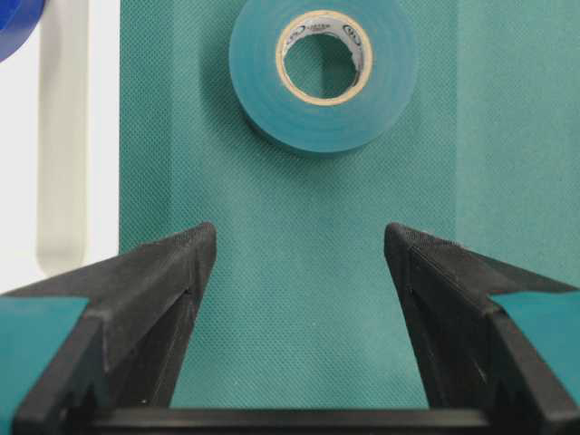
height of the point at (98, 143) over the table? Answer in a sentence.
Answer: It's 4.0 cm up.
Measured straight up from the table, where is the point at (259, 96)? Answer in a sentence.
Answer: Its height is 1.7 cm.
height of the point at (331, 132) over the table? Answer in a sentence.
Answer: It's 1.7 cm up.
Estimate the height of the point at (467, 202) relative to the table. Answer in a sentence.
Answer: It's 0.0 cm up.
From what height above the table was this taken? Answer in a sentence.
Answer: It's 23.1 cm up.
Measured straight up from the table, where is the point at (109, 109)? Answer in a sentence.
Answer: It's 3.9 cm up.
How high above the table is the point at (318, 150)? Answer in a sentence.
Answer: Its height is 1.7 cm.
